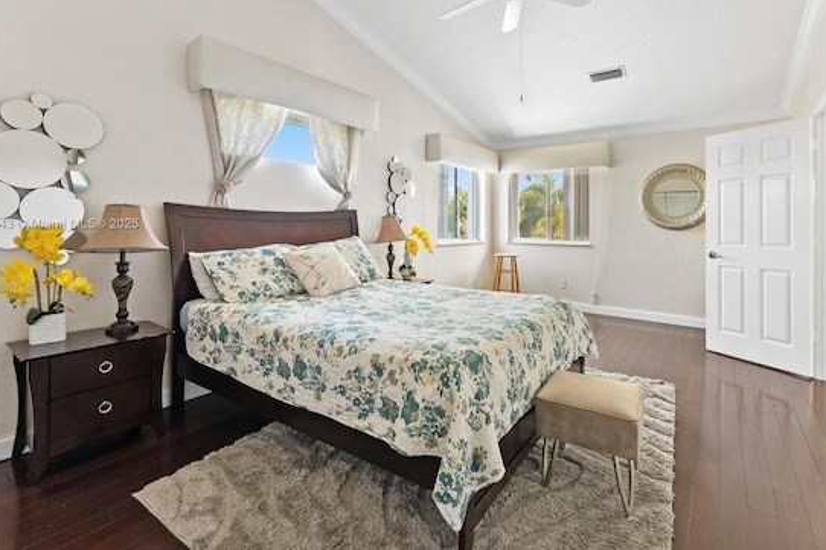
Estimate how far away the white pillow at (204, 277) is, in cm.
263.9
